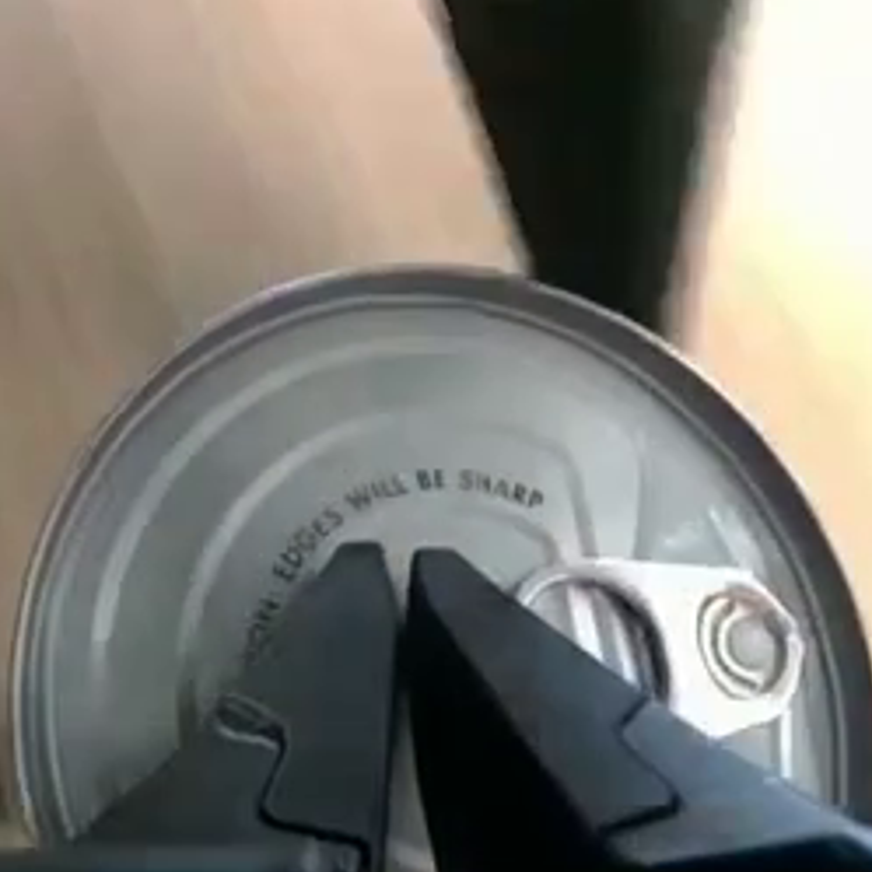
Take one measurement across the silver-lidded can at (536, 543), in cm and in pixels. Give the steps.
Actual span ≈ 7.8 cm
Edges: (34, 559), (822, 535)
Span in pixels = sqrt((822 - 34)^2 + (559 - 535)^2) = 788 px
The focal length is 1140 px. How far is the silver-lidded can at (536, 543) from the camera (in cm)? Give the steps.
Depth = focal length * actual span / span in pixels = 1140 * 7.8 / 788 = 11.3 cm
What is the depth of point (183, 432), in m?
0.111
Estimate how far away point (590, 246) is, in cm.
12.9
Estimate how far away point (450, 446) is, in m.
0.113
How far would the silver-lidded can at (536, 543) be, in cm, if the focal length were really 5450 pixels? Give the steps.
Depth = focal length * actual span / span in pixels = 5450 * 7.8 / 788 = 53.9 cm
